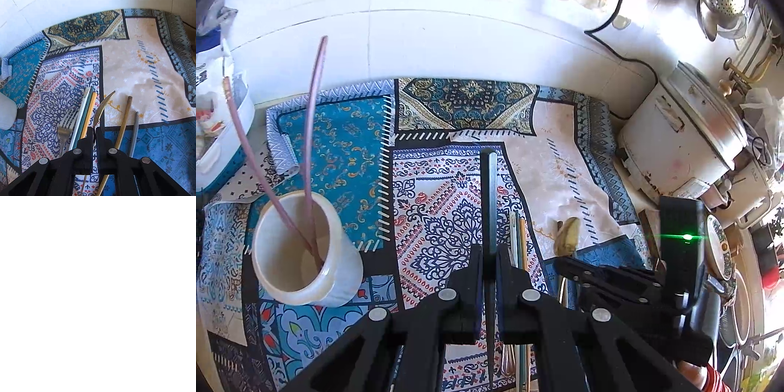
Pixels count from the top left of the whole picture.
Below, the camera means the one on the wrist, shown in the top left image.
Prompt: When you look at this picture and think about how far things are from the camera, which would you say is nearer, the fork at (65, 128) or pixel (100, 58)?
Response: the fork at (65, 128)

Prompt: Is the gold spoon at (101, 109) in excess of 30 cm from the lens? Return a boolean.
Response: false

Prompt: Which sits in front relative to the camera, pixel (29, 43) or the brown chopstick at (124, 121)?
Response: the brown chopstick at (124, 121)

Prompt: Compute the depth of the grey chopstick at (135, 131) in camera coordinates. I need it in centimetres.
Response: roughly 14.4 cm

Prompt: distance camera pixel (110, 166)
I need it in centimetres.
Response: roughly 6.6 cm

Prompt: Please tell me the depth of pixel (134, 101) as seen from the camera. I need it in centimetres.
Response: roughly 16.9 cm

Prompt: From the camera, how far is pixel (10, 85)? I need it in centimetres.
Response: roughly 26.7 cm

Prompt: distance from camera to pixel (167, 88)? I need it in centimetres.
Response: roughly 16.4 cm

